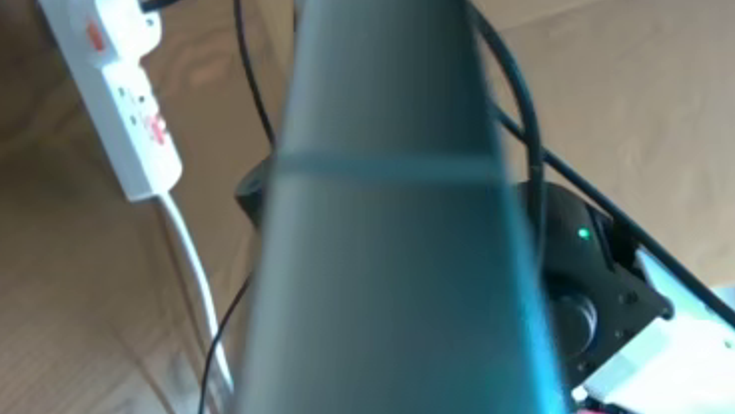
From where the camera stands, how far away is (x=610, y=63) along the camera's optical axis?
79.9 cm

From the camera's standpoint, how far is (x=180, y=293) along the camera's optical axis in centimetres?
53.3

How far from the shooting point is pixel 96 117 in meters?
0.47

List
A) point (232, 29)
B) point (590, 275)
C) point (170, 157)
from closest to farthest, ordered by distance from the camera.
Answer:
1. point (590, 275)
2. point (170, 157)
3. point (232, 29)

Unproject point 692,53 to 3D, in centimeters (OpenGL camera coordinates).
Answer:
(38.8, 18.4, -77.4)

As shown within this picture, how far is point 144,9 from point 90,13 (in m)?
0.04

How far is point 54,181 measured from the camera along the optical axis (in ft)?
1.39

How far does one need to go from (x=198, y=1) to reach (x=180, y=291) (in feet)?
1.11

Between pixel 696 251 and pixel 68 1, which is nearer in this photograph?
pixel 68 1

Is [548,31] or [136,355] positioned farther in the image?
[548,31]

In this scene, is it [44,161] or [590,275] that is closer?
[590,275]

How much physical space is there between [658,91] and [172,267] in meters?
0.61

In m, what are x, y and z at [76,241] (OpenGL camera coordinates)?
(-0.194, -0.023, -0.430)

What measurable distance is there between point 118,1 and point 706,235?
74.1 cm

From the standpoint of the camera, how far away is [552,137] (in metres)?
0.84

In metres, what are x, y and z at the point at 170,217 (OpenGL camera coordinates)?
(-0.166, -0.008, -0.544)

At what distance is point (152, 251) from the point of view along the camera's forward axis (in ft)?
1.67

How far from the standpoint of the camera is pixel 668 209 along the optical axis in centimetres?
83.3

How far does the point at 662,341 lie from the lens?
0.847 feet

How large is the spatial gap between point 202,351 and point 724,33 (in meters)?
0.68

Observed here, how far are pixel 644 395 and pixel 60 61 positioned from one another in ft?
1.39

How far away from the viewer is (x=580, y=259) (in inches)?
9.76

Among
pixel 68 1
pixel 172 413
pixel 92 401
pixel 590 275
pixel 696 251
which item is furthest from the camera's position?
pixel 696 251
